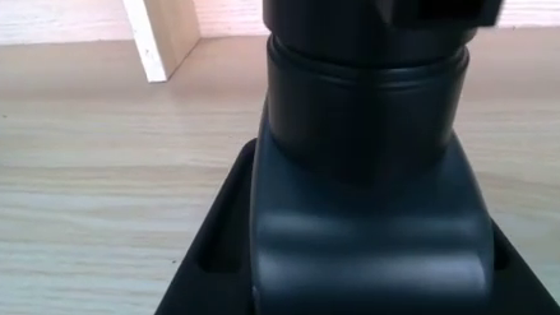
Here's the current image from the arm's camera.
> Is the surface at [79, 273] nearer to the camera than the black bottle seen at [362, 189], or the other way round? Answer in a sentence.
Looking at the black bottle seen at [362, 189] and the surface at [79, 273], what sits nearer the lens is the black bottle seen at [362, 189].
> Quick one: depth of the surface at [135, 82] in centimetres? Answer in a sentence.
The distance between the camera and the surface at [135, 82] comes out to 39.1 cm.
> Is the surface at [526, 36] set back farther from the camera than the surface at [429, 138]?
Yep.
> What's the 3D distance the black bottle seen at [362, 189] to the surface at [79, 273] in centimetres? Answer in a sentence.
A string stretched from the black bottle seen at [362, 189] to the surface at [79, 273] would measure 19.6 cm.
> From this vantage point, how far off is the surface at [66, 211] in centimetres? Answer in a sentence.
Measured from the camera, the surface at [66, 211] is 26.1 cm away.
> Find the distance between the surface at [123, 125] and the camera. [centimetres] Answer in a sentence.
The surface at [123, 125] sits 33.3 cm from the camera.
